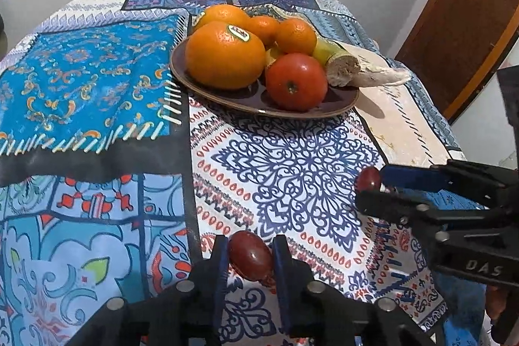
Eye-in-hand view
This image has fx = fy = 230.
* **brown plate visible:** yes
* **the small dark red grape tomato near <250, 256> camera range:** 111 mm
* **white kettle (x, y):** white kettle not found
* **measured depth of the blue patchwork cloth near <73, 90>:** 151 mm
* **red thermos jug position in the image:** not in frame
